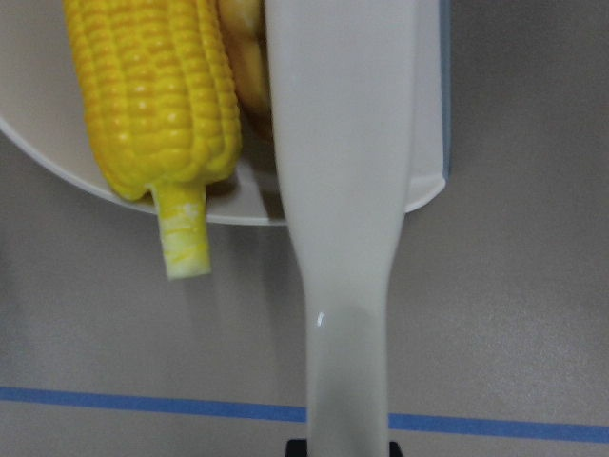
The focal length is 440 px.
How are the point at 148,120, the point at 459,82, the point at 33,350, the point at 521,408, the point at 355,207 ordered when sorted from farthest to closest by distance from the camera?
the point at 33,350 → the point at 521,408 → the point at 459,82 → the point at 148,120 → the point at 355,207

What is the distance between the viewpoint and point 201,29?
15.7 centimetres

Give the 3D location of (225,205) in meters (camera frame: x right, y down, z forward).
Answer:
(-0.033, -0.009, 0.180)

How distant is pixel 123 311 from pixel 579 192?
0.23 m

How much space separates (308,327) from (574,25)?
15.4 centimetres

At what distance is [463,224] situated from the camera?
20.0cm

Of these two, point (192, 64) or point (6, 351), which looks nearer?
point (192, 64)

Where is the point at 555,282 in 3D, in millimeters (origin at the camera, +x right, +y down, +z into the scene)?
(115, 25, 202)

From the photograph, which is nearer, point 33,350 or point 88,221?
point 88,221

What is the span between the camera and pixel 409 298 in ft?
0.70

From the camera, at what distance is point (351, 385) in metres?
0.12

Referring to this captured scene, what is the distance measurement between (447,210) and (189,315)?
0.14m

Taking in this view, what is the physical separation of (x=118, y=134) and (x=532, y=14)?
162mm

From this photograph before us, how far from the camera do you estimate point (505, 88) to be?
0.590 feet

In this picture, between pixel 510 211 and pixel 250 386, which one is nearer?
pixel 510 211

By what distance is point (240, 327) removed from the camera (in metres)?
0.23

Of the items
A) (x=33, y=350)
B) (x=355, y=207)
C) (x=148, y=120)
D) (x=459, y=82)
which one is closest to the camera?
(x=355, y=207)

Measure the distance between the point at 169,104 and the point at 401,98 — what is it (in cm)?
8.0

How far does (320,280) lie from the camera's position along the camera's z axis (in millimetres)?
123

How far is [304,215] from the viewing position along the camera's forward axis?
0.398 ft

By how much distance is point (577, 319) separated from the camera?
0.20 metres

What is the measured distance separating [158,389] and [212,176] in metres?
0.15

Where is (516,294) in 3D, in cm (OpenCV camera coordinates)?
(9.9, 3.2, 20.6)
